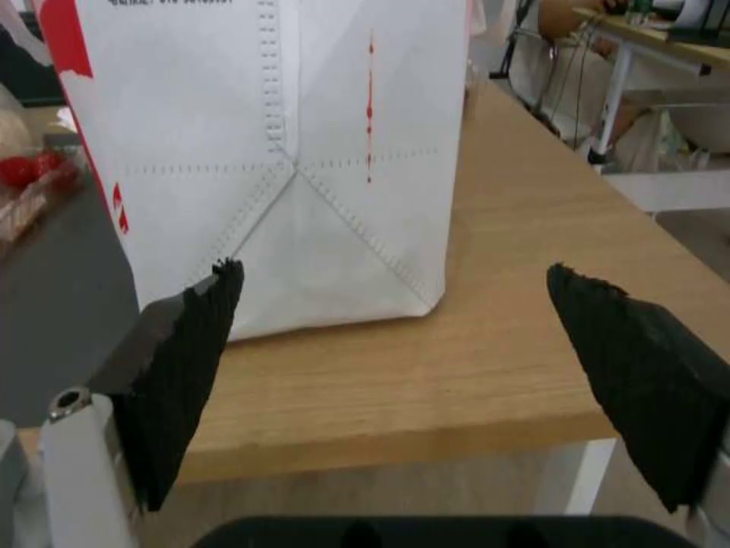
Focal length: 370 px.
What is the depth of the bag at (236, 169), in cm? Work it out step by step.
Actual span: about 21.1 cm
Opposite edges: (95, 169), (455, 169)
Span in the image = 455 - 95 = 360 px
Distance = focal length * actual span / span in the image = 370 * 21.1 / 360 = 21.7 cm
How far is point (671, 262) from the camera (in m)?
0.31
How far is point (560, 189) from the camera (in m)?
0.41
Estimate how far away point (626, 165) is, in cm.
157.3
